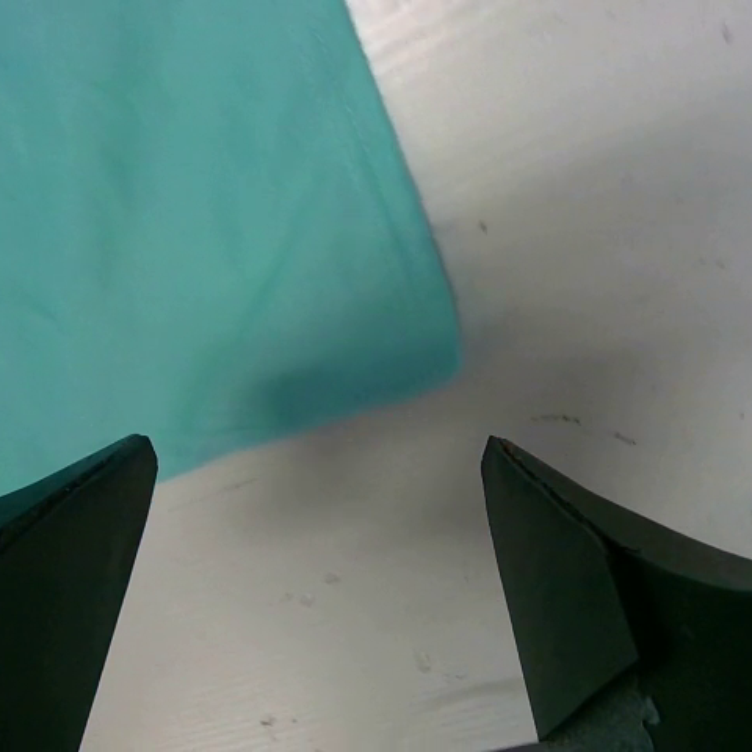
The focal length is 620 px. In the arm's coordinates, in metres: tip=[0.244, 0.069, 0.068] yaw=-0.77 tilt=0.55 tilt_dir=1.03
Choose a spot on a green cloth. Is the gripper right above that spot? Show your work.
Green cloth: at (135, 215)
Spot straight below the gripper: (347, 379)
Offset right in the image: about -0.066 m
Offset up in the image: about 0.051 m
Image right, in the arm's axes = (cos(yaw), sin(yaw)) = (cos(-0.77), sin(-0.77)) = (0.718, -0.696)
Image up, in the arm's axes = (-sin(yaw), cos(yaw)) = (0.696, 0.718)
Move = offset right * image right + offset up * image up = -0.066 * (0.718, -0.696) + 0.051 * (0.696, 0.718) = (-0.012, 0.083) m
New position = tip + move = (0.244, 0.069) + (-0.012, 0.083) = (0.232, 0.152) m
Distance to move = sqrt((-0.012)^2 + 0.083^2) = 0.084 m
Lined up (within 0.02 m)? 0.084 >= 0.02, so no
